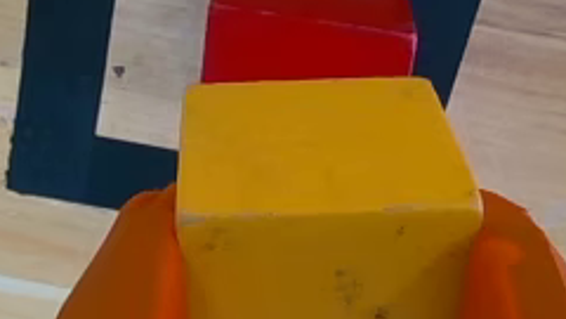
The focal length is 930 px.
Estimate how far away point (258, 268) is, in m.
0.13
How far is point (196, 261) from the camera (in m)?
0.13
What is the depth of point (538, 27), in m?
0.21
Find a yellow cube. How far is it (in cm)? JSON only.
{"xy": [324, 192], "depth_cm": 12.6}
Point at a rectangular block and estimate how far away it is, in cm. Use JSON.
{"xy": [284, 22], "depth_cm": 17.3}
